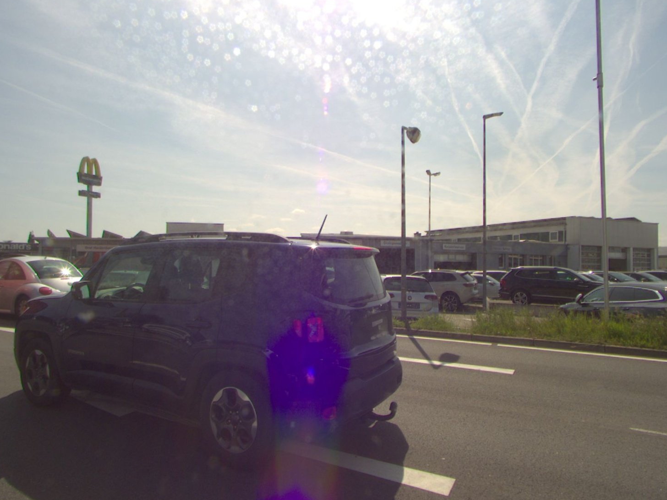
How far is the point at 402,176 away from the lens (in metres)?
9.52

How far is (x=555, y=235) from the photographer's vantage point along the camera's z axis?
55.6 m

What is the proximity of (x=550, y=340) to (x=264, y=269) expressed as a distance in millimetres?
6264

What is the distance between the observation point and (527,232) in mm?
53829

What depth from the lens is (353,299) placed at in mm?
3238

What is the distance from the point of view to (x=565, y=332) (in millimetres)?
7971

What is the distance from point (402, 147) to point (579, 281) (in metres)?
12.4

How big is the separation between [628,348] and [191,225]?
32291mm

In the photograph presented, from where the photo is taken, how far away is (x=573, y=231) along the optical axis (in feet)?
160

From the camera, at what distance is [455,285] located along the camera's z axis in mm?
20037

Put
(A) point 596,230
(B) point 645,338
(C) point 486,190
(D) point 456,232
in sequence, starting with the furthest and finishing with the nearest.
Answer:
(D) point 456,232, (A) point 596,230, (C) point 486,190, (B) point 645,338

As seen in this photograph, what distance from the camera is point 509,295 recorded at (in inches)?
766

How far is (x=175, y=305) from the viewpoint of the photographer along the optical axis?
3.48 m

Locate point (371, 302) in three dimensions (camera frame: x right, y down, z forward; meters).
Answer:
(0.29, 0.39, 3.49)

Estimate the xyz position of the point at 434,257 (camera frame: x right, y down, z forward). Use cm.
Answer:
(912, 61, 4119)

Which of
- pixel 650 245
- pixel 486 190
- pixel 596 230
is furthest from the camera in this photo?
pixel 650 245

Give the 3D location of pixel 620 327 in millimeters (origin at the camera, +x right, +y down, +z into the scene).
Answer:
(4696, 1215, 7613)

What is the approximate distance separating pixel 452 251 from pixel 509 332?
34247 millimetres

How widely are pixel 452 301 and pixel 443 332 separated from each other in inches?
478

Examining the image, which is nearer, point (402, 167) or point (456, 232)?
point (402, 167)

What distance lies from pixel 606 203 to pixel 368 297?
735 cm

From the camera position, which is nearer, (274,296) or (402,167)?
(274,296)

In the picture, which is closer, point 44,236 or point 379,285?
point 379,285
